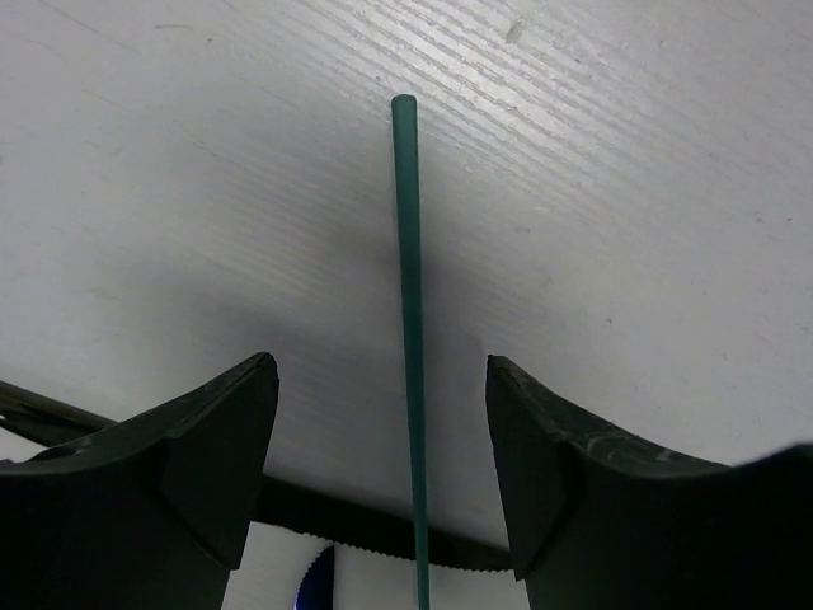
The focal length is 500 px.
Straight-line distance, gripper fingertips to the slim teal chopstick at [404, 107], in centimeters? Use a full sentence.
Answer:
Right now, the slim teal chopstick at [404, 107] is 7.5 cm from the gripper tips.
